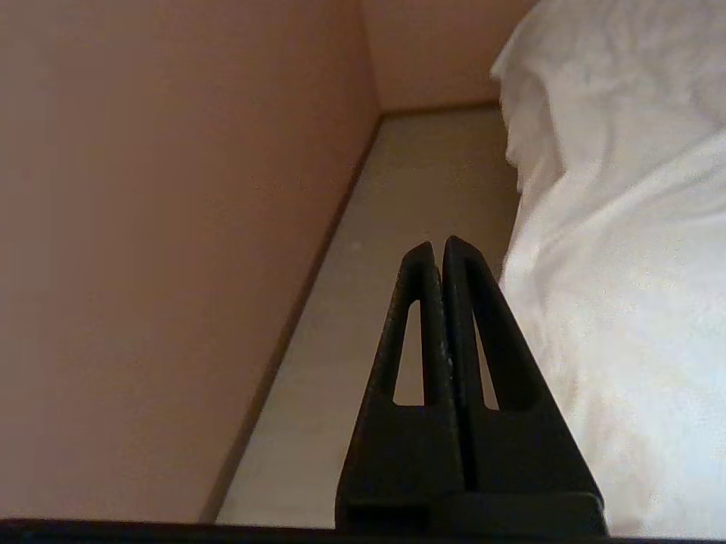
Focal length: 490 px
| larger camera distance the spot at 175,82 or the spot at 111,465 | The spot at 175,82. |
| depth at the spot at 282,254 | 131 centimetres. |
| closer one (the spot at 169,332, the spot at 21,468) | The spot at 21,468. |
